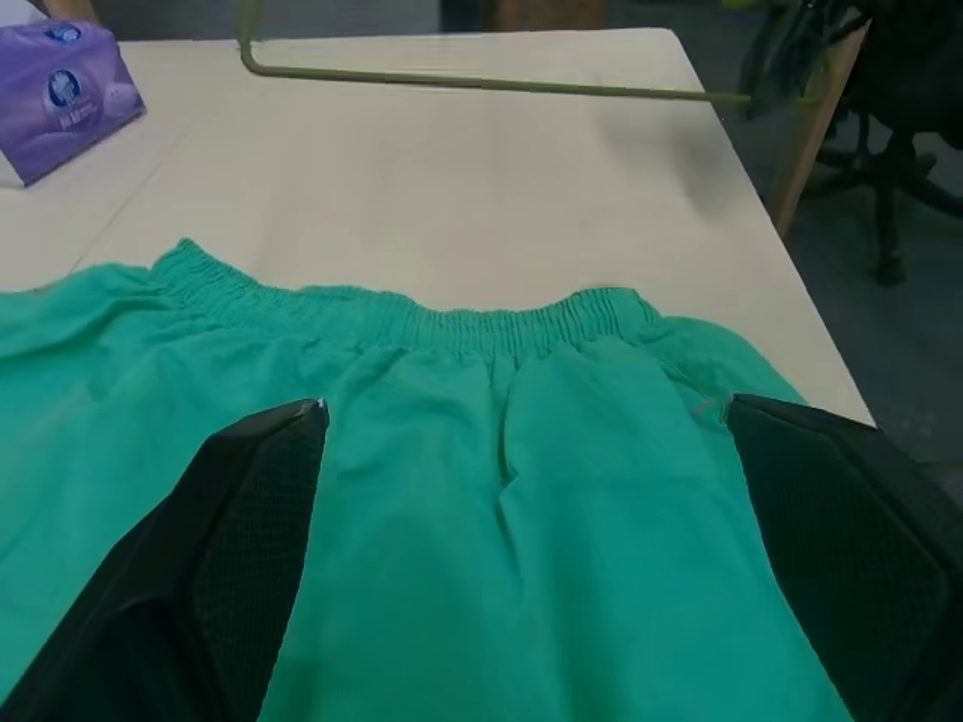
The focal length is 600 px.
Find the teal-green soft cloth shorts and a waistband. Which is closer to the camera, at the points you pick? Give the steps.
Teal-green soft cloth shorts: at (536, 545), depth ≈ 16.9 cm
Waistband: at (342, 315), depth ≈ 24.6 cm
Comparison: 16.9 < 24.6
Answer: teal-green soft cloth shorts
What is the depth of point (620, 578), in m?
0.162
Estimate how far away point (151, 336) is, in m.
0.245
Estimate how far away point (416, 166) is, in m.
0.361
